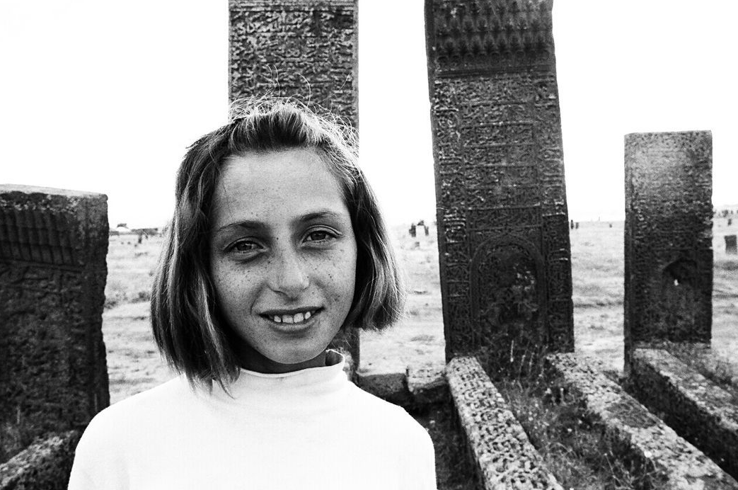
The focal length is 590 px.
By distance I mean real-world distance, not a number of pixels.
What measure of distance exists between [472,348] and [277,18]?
3513 mm

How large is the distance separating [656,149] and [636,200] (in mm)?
589

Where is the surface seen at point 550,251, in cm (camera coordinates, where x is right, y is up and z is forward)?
(177, -7, 574)

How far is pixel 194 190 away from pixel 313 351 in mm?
335

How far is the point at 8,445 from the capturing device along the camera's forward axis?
149 inches

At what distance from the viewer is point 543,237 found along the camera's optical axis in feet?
18.8

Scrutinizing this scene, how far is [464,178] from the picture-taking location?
5.75m

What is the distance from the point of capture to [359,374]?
5295 mm

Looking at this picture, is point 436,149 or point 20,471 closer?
point 20,471

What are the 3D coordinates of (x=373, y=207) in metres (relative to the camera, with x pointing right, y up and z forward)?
(0.01, 0.07, 1.13)

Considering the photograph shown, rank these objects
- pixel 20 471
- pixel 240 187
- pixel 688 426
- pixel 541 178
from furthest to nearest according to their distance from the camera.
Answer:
1. pixel 541 178
2. pixel 688 426
3. pixel 20 471
4. pixel 240 187

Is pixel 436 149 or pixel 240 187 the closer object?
pixel 240 187

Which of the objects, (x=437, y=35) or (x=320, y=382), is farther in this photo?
(x=437, y=35)

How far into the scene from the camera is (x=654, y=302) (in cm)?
647

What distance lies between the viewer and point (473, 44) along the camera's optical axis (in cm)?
575

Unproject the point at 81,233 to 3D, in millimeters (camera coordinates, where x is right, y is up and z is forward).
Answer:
(-1886, 75, 3936)

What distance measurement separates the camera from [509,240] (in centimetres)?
572

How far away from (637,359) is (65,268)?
525 cm

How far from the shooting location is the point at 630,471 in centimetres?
358

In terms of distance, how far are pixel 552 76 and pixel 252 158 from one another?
5.36 metres

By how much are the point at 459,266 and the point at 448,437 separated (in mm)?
1651

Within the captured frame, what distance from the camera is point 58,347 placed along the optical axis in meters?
3.98

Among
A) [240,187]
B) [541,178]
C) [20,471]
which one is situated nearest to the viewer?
[240,187]
